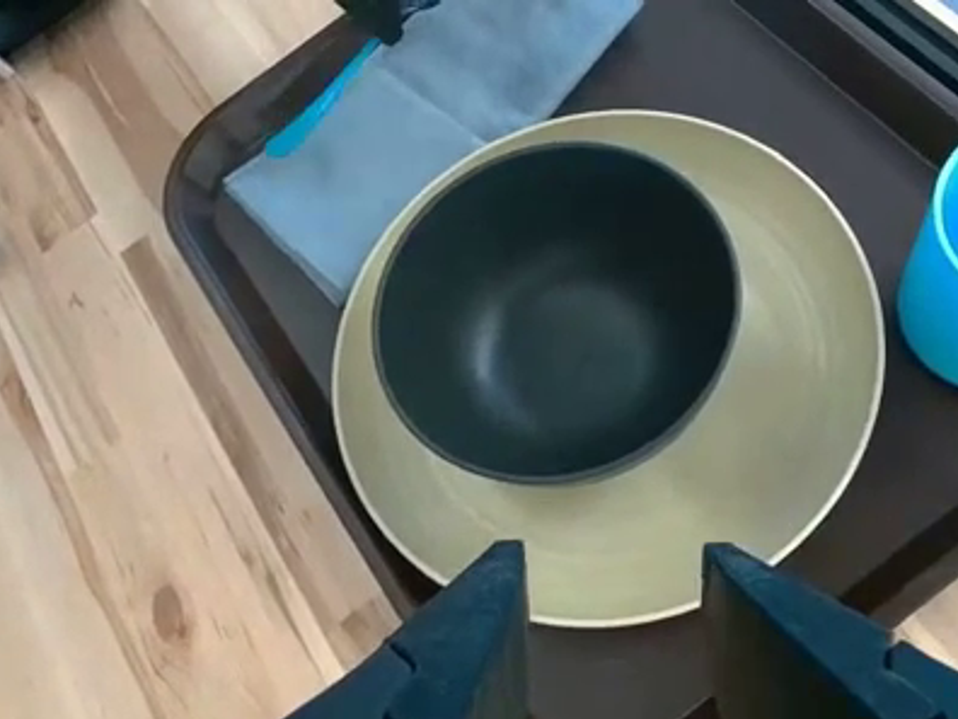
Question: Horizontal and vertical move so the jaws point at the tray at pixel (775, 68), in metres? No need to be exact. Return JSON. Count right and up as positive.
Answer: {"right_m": 0.11, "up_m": 0.09}

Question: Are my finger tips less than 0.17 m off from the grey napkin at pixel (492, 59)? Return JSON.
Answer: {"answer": false}

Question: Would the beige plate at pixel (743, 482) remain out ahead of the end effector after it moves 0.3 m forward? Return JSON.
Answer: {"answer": false}

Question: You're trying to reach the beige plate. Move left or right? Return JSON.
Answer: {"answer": "right"}

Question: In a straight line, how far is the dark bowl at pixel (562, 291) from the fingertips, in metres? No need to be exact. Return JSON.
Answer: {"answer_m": 0.28}

